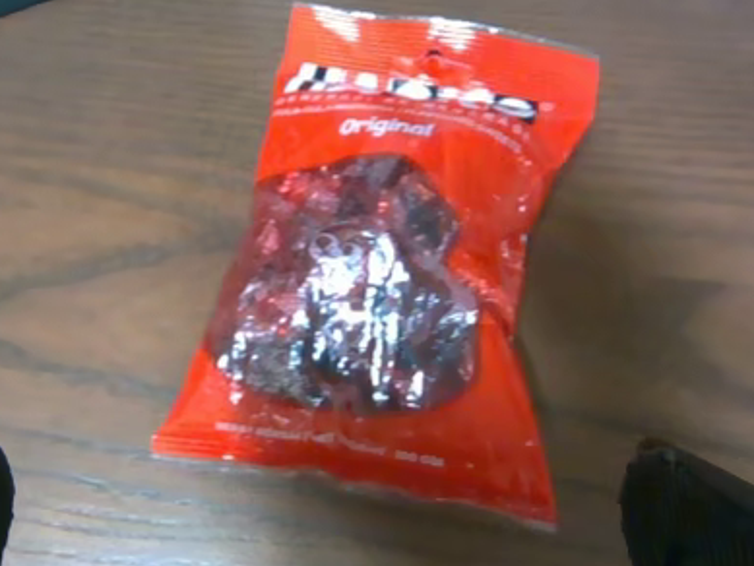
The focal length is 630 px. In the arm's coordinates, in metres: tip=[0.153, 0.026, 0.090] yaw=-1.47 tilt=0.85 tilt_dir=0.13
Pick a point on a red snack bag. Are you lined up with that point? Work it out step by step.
Red snack bag: pixel (355, 382)
Where the gripper would land if it went straight down: (324, 515)
Offset right in the picture ≈ 0.008 m
Offset up in the picture ≈ 0.032 m
Picture right, in the arm's axes = (cos(yaw), sin(yaw)) = (cos(-1.47), sin(-1.47)) = (0.101, -0.995)
Picture up, in the arm's axes = (-sin(yaw), cos(yaw)) = (0.995, 0.101)
Move = offset right × picture right + offset up × picture up = 0.008 × (0.101, -0.995) + 0.032 × (0.995, 0.101) = (0.033, -0.005) m
Goal = tip + move = (0.153, 0.026) + (0.033, -0.005) = (0.186, 0.021) m
Length of the move = √(0.033² + (-0.005)²) = 0.033 m
Lined up (within 0.02 m)? 0.033 ≥ 0.02, so no
